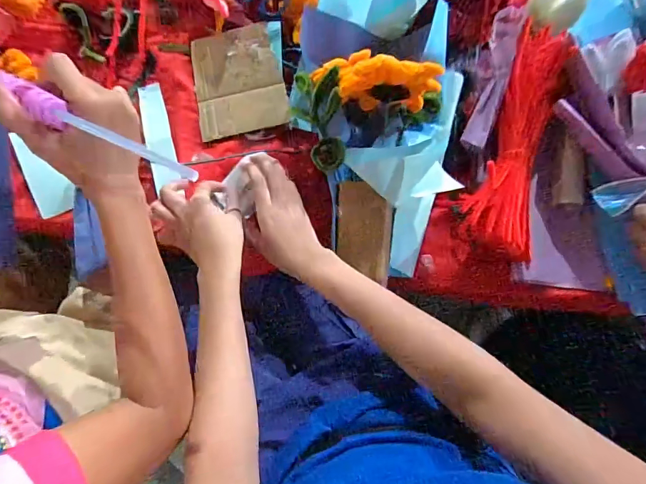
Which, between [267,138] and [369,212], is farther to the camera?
[267,138]

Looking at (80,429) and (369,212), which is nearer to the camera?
(80,429)

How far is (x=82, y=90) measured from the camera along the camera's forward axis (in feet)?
0.998

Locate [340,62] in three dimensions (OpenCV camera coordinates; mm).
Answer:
(20, -211, 484)

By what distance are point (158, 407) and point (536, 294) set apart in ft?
1.580

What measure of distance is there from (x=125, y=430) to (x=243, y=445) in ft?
0.338

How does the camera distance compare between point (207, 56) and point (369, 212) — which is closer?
point (369, 212)

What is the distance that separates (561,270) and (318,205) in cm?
32.7

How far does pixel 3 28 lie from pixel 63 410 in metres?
0.523

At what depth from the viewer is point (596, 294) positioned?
1.670 feet

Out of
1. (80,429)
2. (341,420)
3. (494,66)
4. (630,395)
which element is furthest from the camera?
(494,66)

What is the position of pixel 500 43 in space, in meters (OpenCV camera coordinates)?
(0.230, -0.259, 0.546)

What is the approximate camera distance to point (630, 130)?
485 mm

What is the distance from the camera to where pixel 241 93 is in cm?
56.5

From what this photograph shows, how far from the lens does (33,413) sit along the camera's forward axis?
394mm

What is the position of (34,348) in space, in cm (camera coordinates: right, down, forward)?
(-34.0, 12.6, 46.1)

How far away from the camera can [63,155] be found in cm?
31.1

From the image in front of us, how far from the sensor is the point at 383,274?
0.491 m

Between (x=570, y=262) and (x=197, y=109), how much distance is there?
0.543 m

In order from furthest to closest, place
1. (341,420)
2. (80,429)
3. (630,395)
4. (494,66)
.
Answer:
(494,66)
(630,395)
(341,420)
(80,429)

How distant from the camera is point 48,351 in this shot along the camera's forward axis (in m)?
0.464

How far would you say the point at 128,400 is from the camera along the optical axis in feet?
1.022

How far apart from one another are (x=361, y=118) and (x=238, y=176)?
17.1 centimetres
